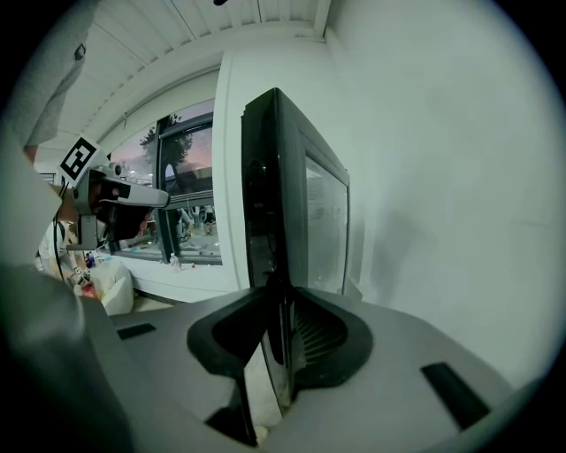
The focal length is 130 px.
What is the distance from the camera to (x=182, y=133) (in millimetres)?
1059

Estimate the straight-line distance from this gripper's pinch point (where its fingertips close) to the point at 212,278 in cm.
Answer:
120.2

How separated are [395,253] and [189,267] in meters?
1.663

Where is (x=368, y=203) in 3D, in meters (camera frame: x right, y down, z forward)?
(0.534, -0.131, 0.753)

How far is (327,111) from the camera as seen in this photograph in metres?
0.745

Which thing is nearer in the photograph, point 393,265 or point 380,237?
point 393,265

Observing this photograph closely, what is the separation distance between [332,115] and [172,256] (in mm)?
1793

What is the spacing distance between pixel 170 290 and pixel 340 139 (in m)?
1.948

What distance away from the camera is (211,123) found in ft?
3.397

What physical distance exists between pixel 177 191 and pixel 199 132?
0.658m

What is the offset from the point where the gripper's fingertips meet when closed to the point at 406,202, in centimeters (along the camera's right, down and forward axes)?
(57.7, -15.3, 37.9)

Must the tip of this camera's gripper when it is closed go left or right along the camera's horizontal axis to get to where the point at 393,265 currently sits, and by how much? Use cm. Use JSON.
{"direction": "right", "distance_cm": 59.7}

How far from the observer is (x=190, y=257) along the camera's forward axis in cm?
134.6

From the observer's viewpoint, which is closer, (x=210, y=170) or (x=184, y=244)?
(x=210, y=170)

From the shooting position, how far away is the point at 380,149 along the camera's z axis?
596mm

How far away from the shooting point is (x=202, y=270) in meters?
1.132

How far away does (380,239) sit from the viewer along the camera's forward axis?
685mm

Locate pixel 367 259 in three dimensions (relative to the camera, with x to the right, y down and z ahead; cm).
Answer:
(54.3, 23.3, 76.5)

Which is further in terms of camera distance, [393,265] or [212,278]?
[212,278]

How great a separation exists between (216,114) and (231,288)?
136.7cm

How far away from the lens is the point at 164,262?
1.229m

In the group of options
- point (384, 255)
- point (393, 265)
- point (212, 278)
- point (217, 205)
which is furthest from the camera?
point (212, 278)

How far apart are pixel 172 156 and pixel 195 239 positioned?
3.210 ft

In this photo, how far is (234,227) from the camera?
91.6 cm

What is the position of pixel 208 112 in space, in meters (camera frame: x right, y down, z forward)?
(-0.747, -1.101, 0.986)

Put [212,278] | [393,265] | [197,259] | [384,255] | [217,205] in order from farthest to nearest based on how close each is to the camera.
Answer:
1. [197,259]
2. [212,278]
3. [217,205]
4. [384,255]
5. [393,265]

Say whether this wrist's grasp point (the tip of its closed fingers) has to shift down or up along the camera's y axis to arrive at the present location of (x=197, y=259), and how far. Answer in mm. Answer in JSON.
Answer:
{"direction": "down", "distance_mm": 351}
